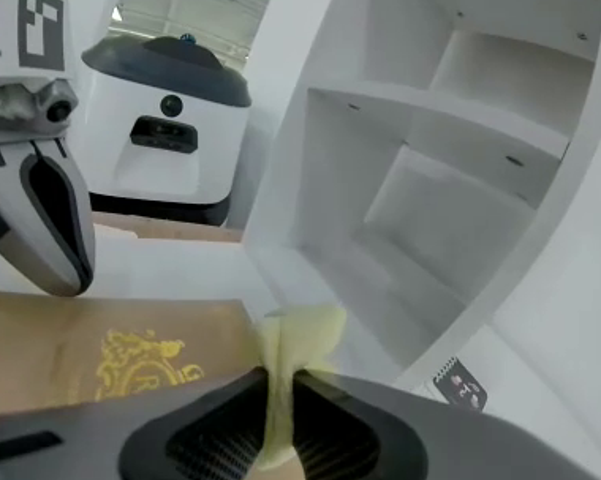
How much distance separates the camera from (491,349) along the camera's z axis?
0.28 m

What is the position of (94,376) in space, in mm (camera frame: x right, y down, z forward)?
(-114, 75, 92)

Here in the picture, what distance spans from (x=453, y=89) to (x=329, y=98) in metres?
0.26

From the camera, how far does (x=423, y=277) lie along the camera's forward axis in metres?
0.37

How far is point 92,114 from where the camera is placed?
40.0cm

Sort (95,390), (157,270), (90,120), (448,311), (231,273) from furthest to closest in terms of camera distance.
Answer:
(90,120) > (448,311) > (231,273) > (157,270) > (95,390)

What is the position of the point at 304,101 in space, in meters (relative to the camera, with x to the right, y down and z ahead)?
(0.007, -0.170, 0.273)

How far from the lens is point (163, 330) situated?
141 millimetres

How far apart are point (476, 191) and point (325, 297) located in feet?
0.95

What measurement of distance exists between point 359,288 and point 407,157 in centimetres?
25.6

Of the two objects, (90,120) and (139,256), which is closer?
(139,256)

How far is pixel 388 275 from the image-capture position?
1.374ft

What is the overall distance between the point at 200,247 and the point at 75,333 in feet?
0.73

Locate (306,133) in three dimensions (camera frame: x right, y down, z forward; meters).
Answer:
(0.008, -0.138, 0.296)

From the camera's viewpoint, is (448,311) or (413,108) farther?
(448,311)

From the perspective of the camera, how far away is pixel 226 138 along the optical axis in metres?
0.64

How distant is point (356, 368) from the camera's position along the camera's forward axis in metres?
0.22

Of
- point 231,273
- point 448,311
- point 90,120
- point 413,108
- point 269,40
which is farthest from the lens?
point 269,40

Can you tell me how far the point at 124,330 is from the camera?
126 millimetres

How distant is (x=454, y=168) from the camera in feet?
1.14

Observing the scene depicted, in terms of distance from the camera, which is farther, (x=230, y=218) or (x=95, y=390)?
(x=230, y=218)

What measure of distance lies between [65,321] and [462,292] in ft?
1.53

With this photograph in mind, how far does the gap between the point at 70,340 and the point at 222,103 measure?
640 mm
